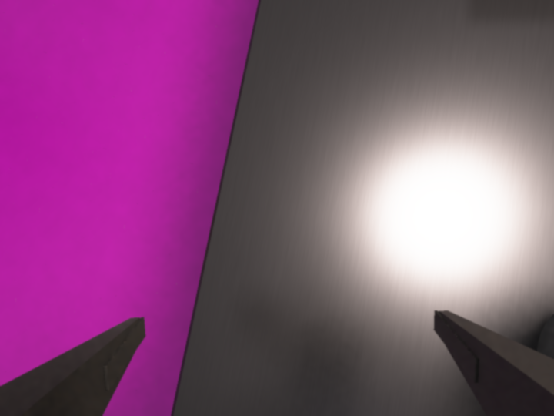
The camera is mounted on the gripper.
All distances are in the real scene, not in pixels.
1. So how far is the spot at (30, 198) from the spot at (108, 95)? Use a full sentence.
A string stretched from the spot at (30, 198) to the spot at (108, 95) would measure 0.292 meters.
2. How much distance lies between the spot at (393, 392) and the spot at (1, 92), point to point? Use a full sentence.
Measured point to point, the spot at (393, 392) and the spot at (1, 92) are 1.165 meters apart.
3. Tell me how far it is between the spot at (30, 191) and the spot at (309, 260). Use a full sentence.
The real-world distance between the spot at (30, 191) and the spot at (309, 260) is approximately 0.982 meters.
